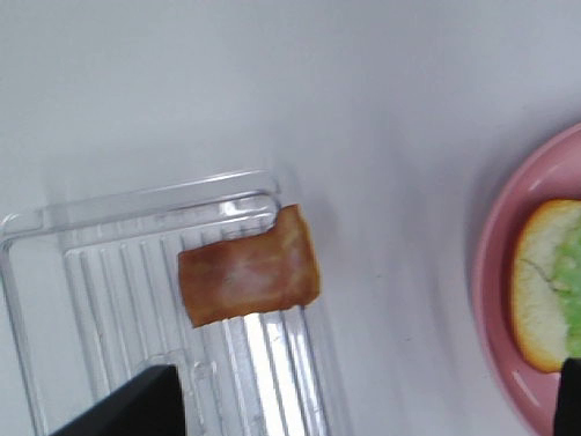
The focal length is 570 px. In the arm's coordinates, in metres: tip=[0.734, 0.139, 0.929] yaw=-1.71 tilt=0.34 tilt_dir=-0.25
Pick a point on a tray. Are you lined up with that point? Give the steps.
Tray: pixel (88, 266)
Going straight down, the gripper lands at: (345, 300)
Error right in the picture ≈ -0.142 m
Error up in the picture ≈ 0.017 m
Picture right, in the arm's axes = (cos(yaw), sin(yaw)) = (cos(-1.71), sin(-1.71)) = (-0.139, -0.990)
Picture up, in the arm's axes = (-sin(yaw), cos(yaw)) = (0.990, -0.139)
Move = error right × picture right + error up × picture up = -0.142 × (-0.139, -0.990) + 0.017 × (0.990, -0.139) = (0.037, 0.138) m
New position = tip + move = (0.734, 0.139) + (0.037, 0.138) = (0.771, 0.277) m
Distance to move = √(0.037² + 0.138²) = 0.143 m
Lined up (within 0.02 m)? 0.143 ≥ 0.02, so no
